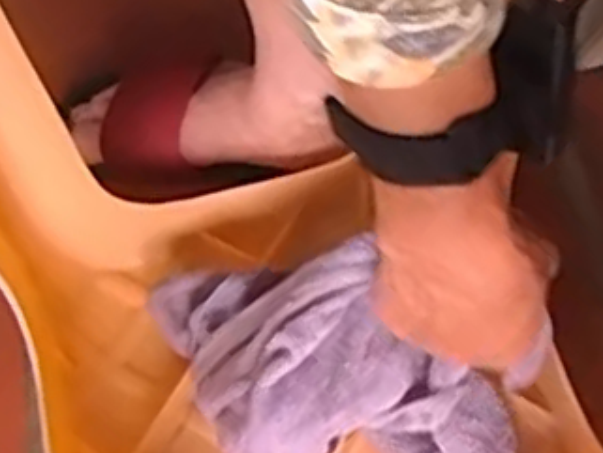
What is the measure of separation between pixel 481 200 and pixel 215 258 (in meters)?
0.28

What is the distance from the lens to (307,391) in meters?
0.55

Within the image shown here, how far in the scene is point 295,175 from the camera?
25.44 inches

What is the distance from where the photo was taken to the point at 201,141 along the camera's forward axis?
67.2 centimetres

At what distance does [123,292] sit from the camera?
67.8 centimetres

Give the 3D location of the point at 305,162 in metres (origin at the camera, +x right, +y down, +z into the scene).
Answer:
(0.002, -0.038, 0.651)

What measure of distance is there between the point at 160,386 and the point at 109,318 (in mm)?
66

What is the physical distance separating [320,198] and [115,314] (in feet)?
0.47

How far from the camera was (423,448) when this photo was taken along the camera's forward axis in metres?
0.59

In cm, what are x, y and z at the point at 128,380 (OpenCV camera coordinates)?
(-9.9, 8.7, 64.3)

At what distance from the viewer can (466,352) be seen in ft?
1.70

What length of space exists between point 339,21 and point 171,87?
35.1 cm

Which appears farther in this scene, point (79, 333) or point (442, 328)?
point (79, 333)

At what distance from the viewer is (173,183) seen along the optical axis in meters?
0.67

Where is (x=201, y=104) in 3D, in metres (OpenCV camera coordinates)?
(-0.061, -0.074, 0.669)

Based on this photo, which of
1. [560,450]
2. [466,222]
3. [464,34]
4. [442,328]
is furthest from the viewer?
[560,450]

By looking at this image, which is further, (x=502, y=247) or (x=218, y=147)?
(x=218, y=147)

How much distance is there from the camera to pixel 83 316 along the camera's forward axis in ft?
2.20

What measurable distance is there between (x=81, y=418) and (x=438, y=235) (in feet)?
0.89

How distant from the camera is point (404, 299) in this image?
501 millimetres

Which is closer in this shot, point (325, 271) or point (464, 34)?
point (464, 34)

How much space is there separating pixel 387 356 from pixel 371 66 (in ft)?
0.72

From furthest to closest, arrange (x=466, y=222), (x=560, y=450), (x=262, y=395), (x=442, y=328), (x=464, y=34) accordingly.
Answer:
(x=560, y=450)
(x=262, y=395)
(x=442, y=328)
(x=466, y=222)
(x=464, y=34)
